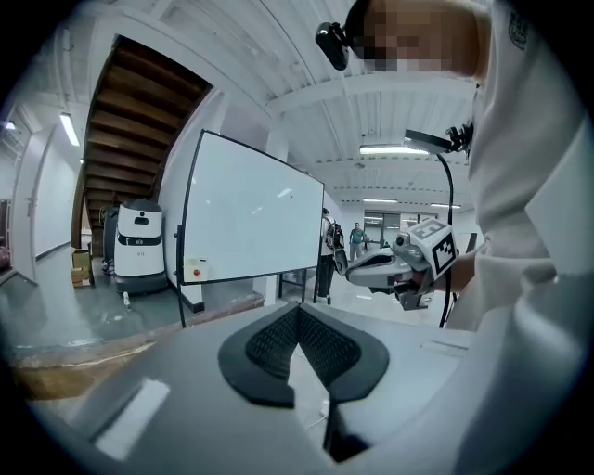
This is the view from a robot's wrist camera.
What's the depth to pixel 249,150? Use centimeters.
83.5 centimeters
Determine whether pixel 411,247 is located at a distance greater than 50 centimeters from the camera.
no
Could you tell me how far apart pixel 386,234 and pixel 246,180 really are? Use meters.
4.674 meters
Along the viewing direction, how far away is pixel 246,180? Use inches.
33.5 inches
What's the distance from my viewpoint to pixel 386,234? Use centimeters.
415.1 centimeters
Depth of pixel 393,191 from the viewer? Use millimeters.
3838 millimeters
